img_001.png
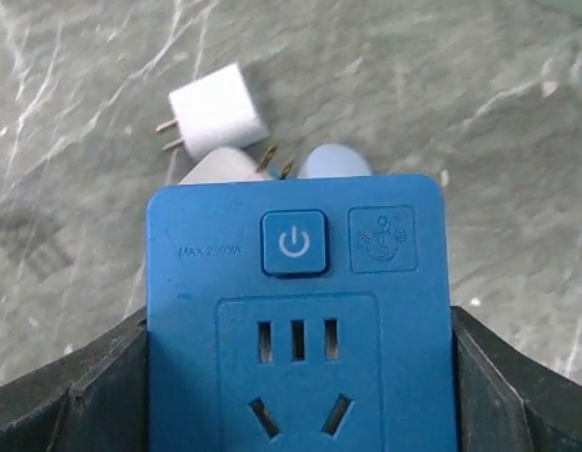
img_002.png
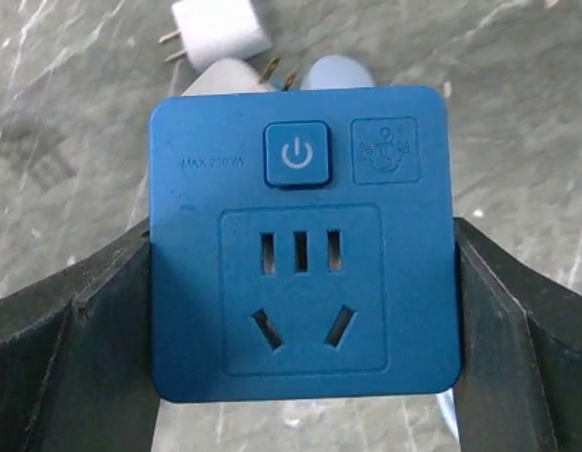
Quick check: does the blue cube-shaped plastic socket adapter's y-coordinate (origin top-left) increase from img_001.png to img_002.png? no
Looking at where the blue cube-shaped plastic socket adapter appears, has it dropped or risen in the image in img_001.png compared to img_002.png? dropped
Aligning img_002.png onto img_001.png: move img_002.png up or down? down
